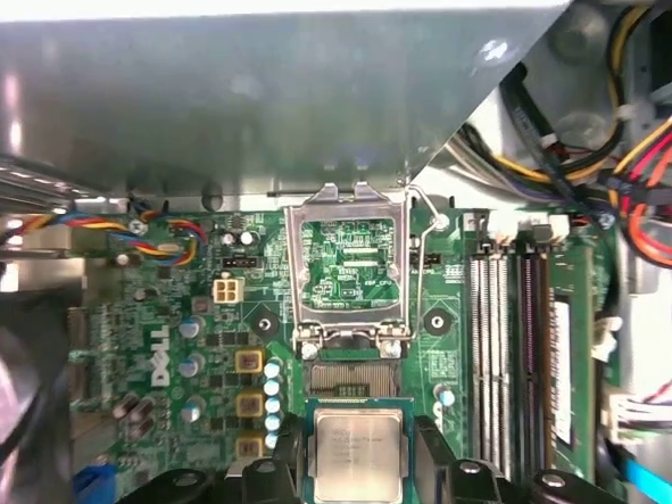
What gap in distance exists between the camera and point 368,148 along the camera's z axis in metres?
0.129

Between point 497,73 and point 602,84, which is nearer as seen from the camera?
point 497,73

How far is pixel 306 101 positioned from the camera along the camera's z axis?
0.299 feet

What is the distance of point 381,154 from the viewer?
5.34 inches

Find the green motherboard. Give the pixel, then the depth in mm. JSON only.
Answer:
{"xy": [140, 308], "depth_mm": 200}

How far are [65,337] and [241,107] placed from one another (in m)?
0.103

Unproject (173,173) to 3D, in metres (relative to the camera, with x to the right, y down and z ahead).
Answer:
(-0.058, -0.028, 0.159)

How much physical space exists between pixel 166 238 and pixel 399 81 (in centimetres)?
15.0

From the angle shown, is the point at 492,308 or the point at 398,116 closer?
the point at 398,116

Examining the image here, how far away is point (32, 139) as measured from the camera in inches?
4.49

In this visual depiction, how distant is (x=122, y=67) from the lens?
0.074 m

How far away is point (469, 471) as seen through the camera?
107 mm

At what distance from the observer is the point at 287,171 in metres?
0.158

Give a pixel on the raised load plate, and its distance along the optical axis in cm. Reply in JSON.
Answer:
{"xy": [351, 263], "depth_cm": 20.0}

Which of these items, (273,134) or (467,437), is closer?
(273,134)

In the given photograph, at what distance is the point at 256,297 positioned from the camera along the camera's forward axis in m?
0.200

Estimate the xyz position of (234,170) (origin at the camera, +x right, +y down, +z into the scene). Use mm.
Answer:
(-35, -28, 154)

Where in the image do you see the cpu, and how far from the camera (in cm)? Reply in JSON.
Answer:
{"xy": [358, 453], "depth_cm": 15.1}

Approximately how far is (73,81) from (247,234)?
113 millimetres

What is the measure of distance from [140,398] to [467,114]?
0.180 metres
